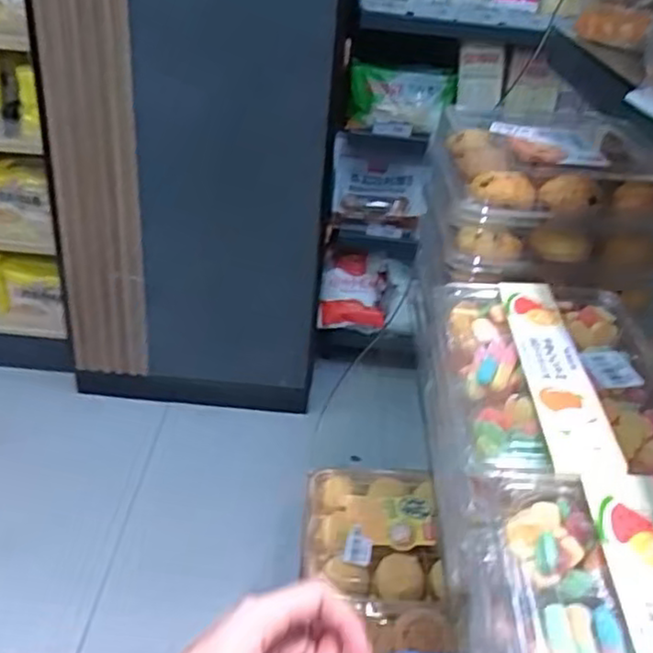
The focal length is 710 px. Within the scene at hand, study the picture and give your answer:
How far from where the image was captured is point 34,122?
1655mm

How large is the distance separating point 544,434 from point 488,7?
1.36 m

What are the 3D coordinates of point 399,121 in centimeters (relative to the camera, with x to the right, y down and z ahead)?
(17.9, -50.5, 174.6)

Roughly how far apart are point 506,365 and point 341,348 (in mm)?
1552

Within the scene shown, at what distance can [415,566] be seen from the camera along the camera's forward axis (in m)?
0.82

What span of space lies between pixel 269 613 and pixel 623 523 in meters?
0.18

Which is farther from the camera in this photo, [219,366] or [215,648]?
[219,366]

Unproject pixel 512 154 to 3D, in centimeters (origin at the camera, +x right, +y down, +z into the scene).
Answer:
(17.0, -15.7, 64.7)

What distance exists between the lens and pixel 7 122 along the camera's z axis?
1.66m

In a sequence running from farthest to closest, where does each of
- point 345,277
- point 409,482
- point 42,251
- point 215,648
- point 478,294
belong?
point 345,277
point 42,251
point 409,482
point 478,294
point 215,648

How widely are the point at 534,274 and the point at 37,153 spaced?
4.729 ft

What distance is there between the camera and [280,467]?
6.281 ft

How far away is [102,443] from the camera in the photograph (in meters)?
1.96

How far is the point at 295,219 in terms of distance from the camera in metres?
1.83

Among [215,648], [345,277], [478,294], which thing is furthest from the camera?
[345,277]

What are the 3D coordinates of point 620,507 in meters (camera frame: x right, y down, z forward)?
(0.153, 0.094, 0.372)

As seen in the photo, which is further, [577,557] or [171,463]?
[171,463]

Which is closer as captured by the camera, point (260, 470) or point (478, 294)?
point (478, 294)

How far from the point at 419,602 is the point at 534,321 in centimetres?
39.7

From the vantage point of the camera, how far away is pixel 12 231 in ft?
5.87

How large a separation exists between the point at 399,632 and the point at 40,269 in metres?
1.44

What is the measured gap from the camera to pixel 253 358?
1.88m

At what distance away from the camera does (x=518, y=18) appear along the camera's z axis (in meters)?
1.57
